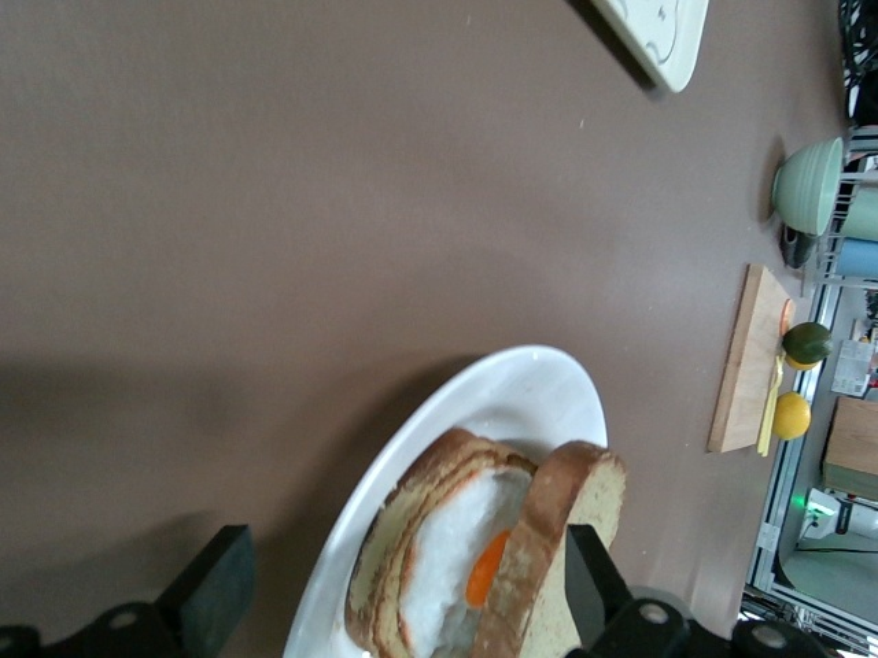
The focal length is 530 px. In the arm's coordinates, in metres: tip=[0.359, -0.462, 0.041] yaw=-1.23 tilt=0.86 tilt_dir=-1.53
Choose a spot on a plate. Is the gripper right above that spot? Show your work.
Plate: at (526, 396)
Going straight down, the gripper lands at: (365, 508)
Gap right in the image ≈ 0.102 m
Gap up in the image ≈ 0.004 m
Image right, in the arm's axes = (cos(yaw), sin(yaw)) = (cos(-1.23), sin(-1.23)) = (0.334, -0.942)
Image up, in the arm's axes = (-sin(yaw), cos(yaw)) = (0.942, 0.334)
Move = gap right * image right + gap up * image up = 0.102 * (0.334, -0.942) + 0.004 * (0.942, 0.334) = (0.038, -0.095) m
Target = tip + move = (0.359, -0.462) + (0.038, -0.095) = (0.397, -0.557) m
Distance to move = sqrt(0.038^2 + (-0.095)^2) = 0.102 m
Lined up (within 0.02 m)? 0.102 >= 0.02, so no
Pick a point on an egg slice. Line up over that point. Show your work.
Egg slice: at (456, 549)
Going straight down, the gripper lands at: (365, 508)
Gap right in the image ≈ 0.038 m
Gap up in the image ≈ -0.037 m
Image right, in the arm's axes = (cos(yaw), sin(yaw)) = (cos(-1.23), sin(-1.23)) = (0.334, -0.942)
Image up, in the arm's axes = (-sin(yaw), cos(yaw)) = (0.942, 0.334)
Move = gap right * image right + gap up * image up = 0.038 * (0.334, -0.942) + (-0.037) * (0.942, 0.334) = (-0.022, -0.048) m
Target = tip + move = (0.359, -0.462) + (-0.022, -0.048) = (0.337, -0.510) m
Distance to move = sqrt((-0.022)^2 + (-0.048)^2) = 0.053 m
Lined up before the move (within 0.02 m)? 0.053 >= 0.02, so no
